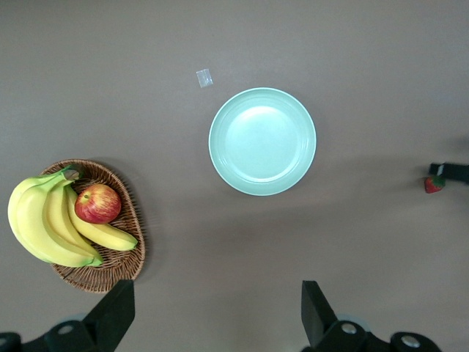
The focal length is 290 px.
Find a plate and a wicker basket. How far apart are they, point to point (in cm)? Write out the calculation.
Plate: pixel (262, 131), depth ≈ 53.5 cm
Wicker basket: pixel (119, 265), depth ≈ 56.1 cm
Offset in the image plane ≈ 38.4 cm
Depth offset = 56.1 - 53.5 = 2.6 cm
Straight-line distance = √(offset in the image plane² + depth offset²) = √(38.4² + 2.6²) = 38.5 cm
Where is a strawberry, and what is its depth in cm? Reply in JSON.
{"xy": [435, 183], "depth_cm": 53.0}
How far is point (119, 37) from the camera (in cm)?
51.3
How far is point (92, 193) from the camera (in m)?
0.49
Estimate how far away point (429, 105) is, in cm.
52.4
